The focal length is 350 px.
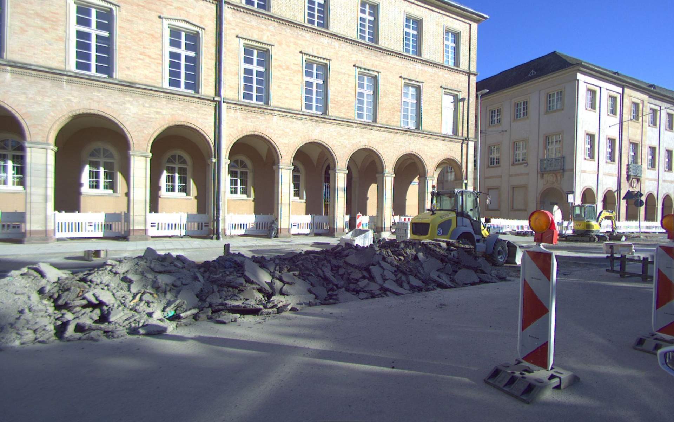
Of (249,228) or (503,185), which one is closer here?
(249,228)

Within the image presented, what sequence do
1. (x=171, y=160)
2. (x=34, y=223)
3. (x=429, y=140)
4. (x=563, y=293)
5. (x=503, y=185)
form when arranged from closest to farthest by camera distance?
(x=563, y=293) → (x=34, y=223) → (x=171, y=160) → (x=429, y=140) → (x=503, y=185)

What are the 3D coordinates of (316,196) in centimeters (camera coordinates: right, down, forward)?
(-143, -99, 2100)

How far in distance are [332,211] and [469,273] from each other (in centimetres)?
1100

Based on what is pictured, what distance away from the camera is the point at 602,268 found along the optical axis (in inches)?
366

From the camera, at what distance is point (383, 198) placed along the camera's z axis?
64.5ft

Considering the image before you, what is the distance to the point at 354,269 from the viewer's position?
23.4 ft

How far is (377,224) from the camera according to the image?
19856mm

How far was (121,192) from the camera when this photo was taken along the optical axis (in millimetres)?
16092

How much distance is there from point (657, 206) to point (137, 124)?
175ft

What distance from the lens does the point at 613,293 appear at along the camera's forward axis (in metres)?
6.53

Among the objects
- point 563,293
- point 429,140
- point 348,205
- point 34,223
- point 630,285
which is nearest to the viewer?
point 563,293

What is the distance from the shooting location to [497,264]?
10.6m

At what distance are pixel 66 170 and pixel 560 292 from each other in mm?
18432

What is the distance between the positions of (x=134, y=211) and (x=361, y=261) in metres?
10.7

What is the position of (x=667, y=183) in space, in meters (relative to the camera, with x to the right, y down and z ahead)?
(34.36, -3.05, 36.22)

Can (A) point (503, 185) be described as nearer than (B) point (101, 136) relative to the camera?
No

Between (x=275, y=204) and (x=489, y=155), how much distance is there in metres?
28.5

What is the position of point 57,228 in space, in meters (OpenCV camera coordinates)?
(-10.74, 0.56, 13.15)

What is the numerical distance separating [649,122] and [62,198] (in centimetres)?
4808

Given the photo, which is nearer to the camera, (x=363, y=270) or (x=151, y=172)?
(x=363, y=270)

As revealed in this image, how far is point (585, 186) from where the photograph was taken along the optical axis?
30.0 metres

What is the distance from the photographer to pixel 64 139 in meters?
14.9
